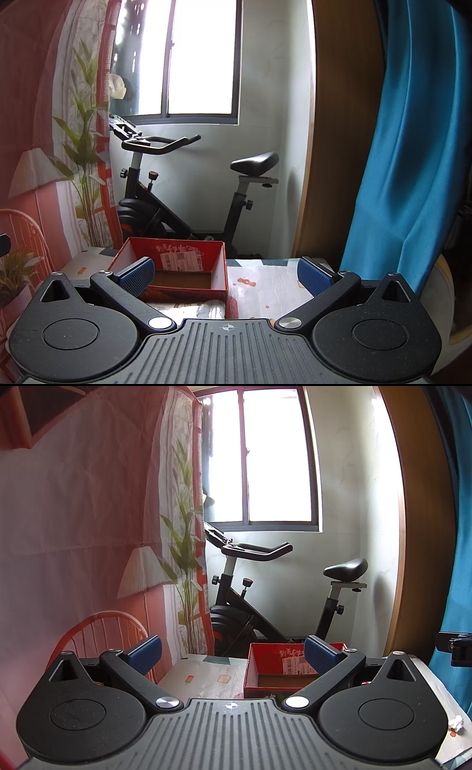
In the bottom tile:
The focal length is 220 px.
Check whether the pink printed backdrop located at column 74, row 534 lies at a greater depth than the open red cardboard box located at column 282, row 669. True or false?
false
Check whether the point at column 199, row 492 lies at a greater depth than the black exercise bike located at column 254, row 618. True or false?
false
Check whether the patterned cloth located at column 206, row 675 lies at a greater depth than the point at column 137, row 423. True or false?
true
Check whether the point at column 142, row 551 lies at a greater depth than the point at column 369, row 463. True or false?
false
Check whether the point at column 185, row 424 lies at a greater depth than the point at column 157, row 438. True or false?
true
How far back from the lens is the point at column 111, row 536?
Maybe 17.4 inches.
